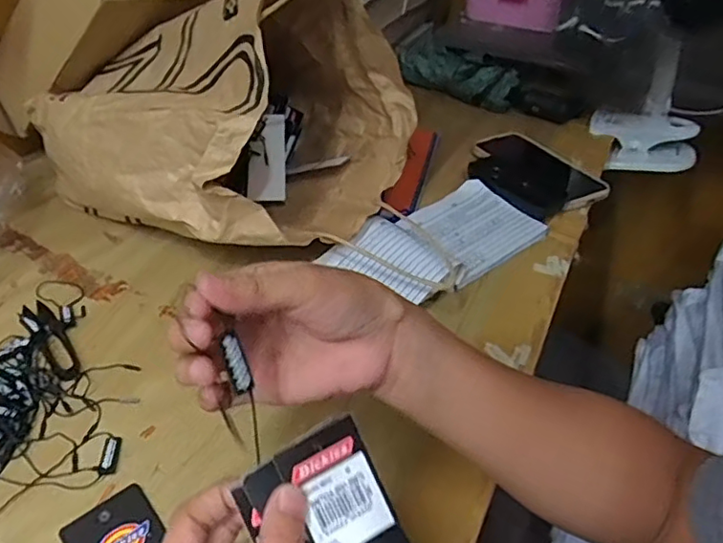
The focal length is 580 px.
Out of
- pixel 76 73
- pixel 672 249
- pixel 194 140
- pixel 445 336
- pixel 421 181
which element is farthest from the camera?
pixel 672 249

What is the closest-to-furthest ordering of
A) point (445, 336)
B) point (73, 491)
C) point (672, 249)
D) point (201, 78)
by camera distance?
point (445, 336), point (73, 491), point (201, 78), point (672, 249)

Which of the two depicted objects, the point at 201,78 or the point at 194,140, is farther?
the point at 201,78

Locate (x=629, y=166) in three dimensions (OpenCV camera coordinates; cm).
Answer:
(36.0, -14.1, 80.0)

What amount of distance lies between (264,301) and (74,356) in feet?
0.878

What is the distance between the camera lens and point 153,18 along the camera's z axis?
1.771 ft

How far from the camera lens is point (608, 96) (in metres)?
0.784

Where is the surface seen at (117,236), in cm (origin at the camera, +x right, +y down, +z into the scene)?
(-24.1, -3.4, 56.3)

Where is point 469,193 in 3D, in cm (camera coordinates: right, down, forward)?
(11.5, -8.4, 63.3)

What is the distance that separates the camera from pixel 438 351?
0.954ft

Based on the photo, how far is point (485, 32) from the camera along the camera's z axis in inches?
36.34

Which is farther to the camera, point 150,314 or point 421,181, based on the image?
point 421,181

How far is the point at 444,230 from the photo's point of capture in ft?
1.935

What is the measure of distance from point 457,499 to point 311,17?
0.409 m

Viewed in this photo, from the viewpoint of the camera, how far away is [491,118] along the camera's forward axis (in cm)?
82.9

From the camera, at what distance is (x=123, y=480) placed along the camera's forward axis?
0.372m

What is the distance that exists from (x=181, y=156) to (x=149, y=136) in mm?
29

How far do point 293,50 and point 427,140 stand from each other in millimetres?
228

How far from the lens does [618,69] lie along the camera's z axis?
73.3 cm

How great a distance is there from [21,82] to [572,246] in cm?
59.2

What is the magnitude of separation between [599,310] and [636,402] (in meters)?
0.436

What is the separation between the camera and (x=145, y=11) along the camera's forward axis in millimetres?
523

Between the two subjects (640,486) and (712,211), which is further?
(712,211)
